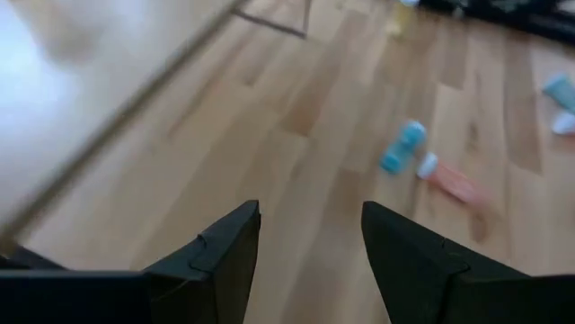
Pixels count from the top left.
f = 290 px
How far apart sideways are the gripper tips and the blue bottle at (393, 161), and in what direction? Use a full sentence. Seen from the wrist camera, the blue bottle at (393, 161) is offset from the fingertips by 10.0 cm to the right.
Tell me whether the jaws would still fall short of the blue bottle at (393, 161) once pushed 50 cm along their axis. (Y/N) N
